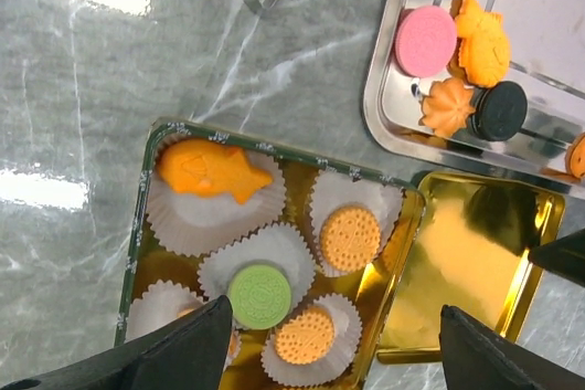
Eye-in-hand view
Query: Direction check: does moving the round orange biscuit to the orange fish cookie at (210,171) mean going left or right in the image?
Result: left
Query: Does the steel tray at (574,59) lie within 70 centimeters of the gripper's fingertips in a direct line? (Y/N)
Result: Y
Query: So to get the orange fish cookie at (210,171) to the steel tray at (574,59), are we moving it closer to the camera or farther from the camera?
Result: farther
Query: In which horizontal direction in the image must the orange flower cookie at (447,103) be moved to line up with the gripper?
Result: left
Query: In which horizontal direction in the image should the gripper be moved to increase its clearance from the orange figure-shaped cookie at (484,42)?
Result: left
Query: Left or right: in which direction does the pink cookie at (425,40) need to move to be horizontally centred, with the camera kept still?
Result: left
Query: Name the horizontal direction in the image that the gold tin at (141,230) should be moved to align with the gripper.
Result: right
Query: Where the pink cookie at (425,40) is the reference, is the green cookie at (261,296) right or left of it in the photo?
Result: left
